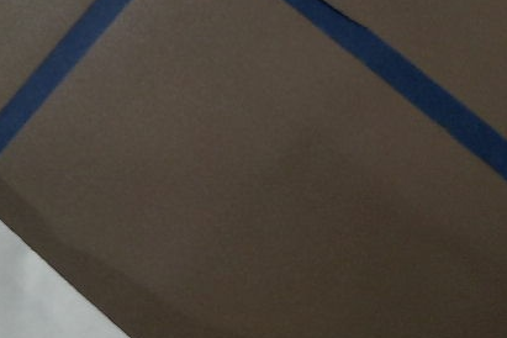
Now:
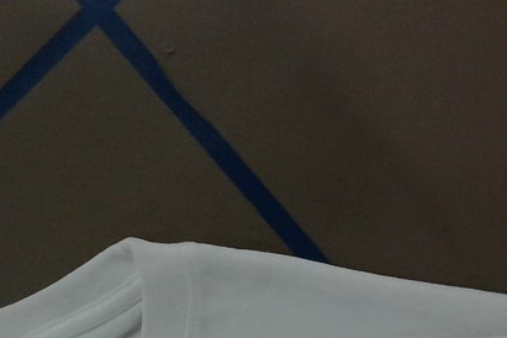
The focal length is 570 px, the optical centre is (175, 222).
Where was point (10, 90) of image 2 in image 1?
[84, 25]
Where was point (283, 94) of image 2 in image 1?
out of view
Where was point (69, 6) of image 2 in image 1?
out of view
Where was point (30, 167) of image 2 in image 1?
[119, 121]
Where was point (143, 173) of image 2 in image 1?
[278, 107]
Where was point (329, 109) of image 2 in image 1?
out of view
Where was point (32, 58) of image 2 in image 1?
out of view
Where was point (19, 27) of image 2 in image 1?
out of view
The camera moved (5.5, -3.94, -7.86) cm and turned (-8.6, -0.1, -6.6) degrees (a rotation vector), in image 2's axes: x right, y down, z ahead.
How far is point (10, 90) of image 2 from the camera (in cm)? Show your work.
In image 1: (84, 25)
Lens distortion: small
With the camera's turn undone = (84, 25) rotated by (8.6, 0.1, 6.6) degrees = (109, -87)
Disparity in y = -87 - 90 = -177 px
Pixels from centre = -87 - 222 = -309 px
Depth = (focal length * move down - pixels from centre * move ahead) / disparity = (570 * (-3.94) - (-309) * (-7.86)) / (-177) = (-2245.8 - 2428.74) / (-177) = -4674.54 / (-177) = 26.4 cm
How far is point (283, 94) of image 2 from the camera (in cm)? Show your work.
In image 1: out of view, so can't triangulate
Depth by eye ≈ 24.9 cm
